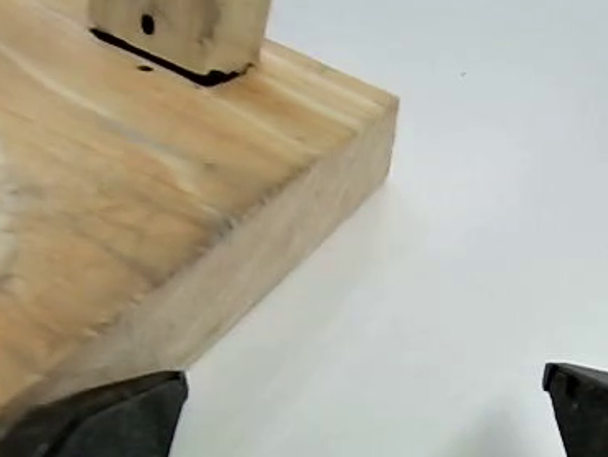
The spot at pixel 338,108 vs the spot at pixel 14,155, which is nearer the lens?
The spot at pixel 14,155.
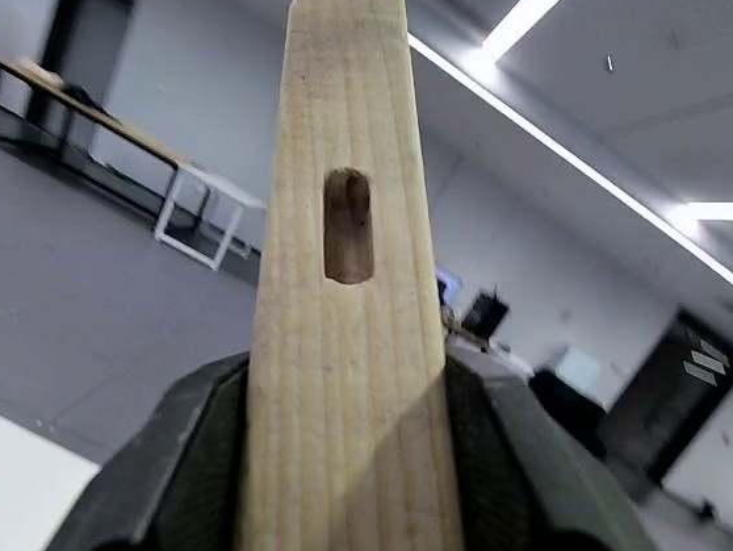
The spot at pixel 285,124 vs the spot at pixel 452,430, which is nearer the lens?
The spot at pixel 452,430.
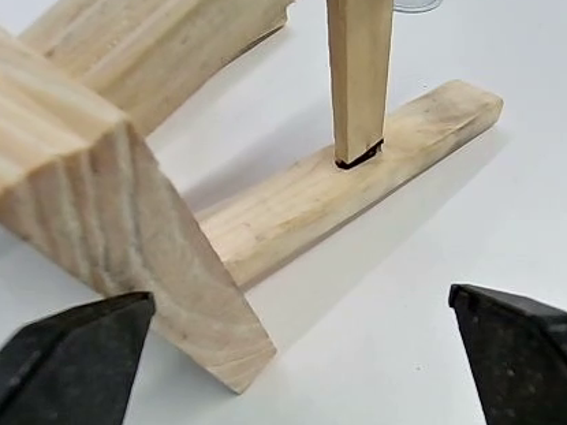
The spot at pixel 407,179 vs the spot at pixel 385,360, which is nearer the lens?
The spot at pixel 385,360.
